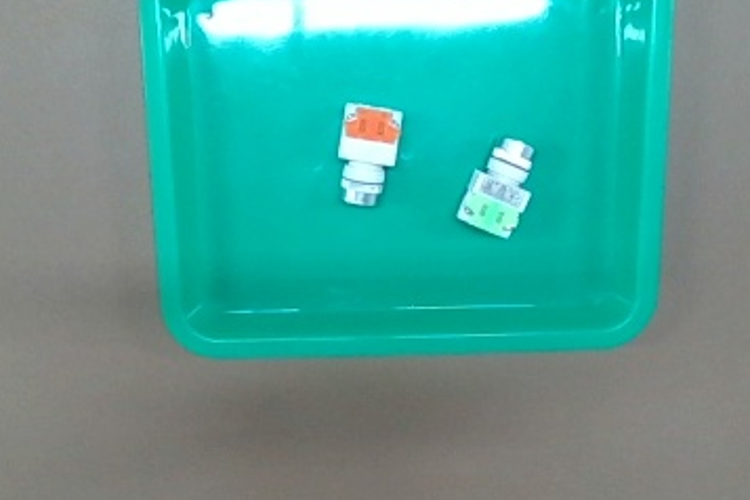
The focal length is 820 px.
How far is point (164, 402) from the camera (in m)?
0.583
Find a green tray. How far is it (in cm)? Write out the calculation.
Position in the image: (534, 43)
Edge pixels: (149, 151), (664, 143)
Span in the image = sqrt((664 - 149)^2 + (151 - 143)^2) = 515 px
True span ≈ 32.9 cm
Distance from the camera = focal length * true span / span in the image = 820 * 32.9 / 515 = 52.4 cm
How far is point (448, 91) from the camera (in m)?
0.542
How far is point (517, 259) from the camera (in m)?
0.567
